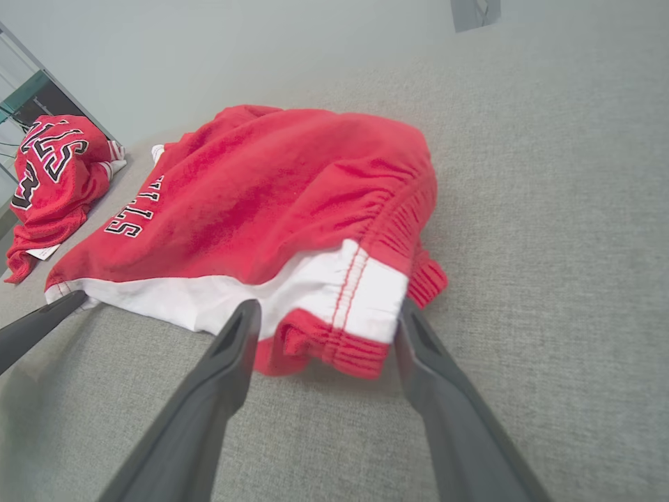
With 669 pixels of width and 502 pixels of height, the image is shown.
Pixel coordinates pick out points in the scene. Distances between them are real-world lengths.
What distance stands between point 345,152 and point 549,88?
0.144 m

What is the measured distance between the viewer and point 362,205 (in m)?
0.123

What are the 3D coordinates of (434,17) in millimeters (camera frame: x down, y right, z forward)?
(-381, 163, 594)

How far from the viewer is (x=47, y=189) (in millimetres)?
401

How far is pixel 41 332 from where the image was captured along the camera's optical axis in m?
0.225

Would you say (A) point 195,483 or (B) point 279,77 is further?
(B) point 279,77

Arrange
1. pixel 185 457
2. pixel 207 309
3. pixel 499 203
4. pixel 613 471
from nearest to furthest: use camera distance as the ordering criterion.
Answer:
pixel 185 457 → pixel 613 471 → pixel 499 203 → pixel 207 309

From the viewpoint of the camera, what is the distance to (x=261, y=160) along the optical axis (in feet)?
0.548

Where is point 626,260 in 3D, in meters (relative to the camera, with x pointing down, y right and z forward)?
(0.004, 0.108, 0.129)

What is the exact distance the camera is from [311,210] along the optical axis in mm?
133

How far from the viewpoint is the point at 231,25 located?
68.5 cm

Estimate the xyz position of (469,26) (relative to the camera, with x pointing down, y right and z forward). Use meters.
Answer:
(-0.365, 0.219, 0.592)

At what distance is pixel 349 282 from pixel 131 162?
0.483m

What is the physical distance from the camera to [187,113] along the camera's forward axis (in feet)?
2.892

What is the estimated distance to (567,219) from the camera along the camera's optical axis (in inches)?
5.85

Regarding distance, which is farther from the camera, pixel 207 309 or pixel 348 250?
pixel 207 309

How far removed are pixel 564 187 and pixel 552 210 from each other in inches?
0.56

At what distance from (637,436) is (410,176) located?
0.108 meters

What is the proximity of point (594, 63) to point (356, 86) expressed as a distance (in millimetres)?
176

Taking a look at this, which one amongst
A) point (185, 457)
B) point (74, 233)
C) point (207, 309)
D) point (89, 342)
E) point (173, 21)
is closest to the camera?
point (185, 457)

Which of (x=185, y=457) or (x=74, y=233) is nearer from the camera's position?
(x=185, y=457)

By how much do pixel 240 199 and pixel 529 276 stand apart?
0.136m

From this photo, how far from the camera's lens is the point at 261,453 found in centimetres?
14.0
